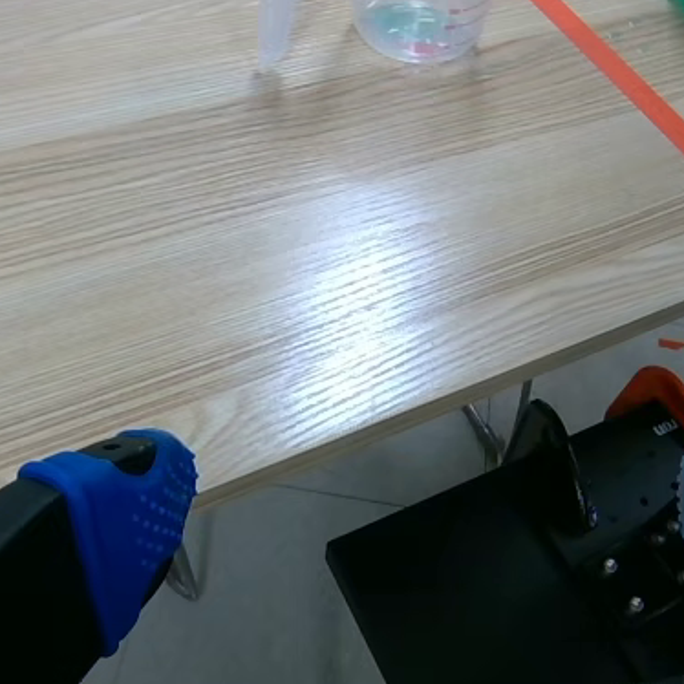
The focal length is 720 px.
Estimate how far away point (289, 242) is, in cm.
32.5
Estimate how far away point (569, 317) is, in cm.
32.2
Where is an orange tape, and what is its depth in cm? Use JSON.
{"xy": [681, 134], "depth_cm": 39.5}
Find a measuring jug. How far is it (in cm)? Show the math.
Pixel: (417, 21)
Edge pixels: (355, 21), (483, 21)
Apparent span = 483 - 355 = 128 px
Actual span ~ 7.0 cm
Depth = focal length * actual span / apparent span = 720 * 7.0 / 128 = 39.4 cm
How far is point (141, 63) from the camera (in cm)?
37.7
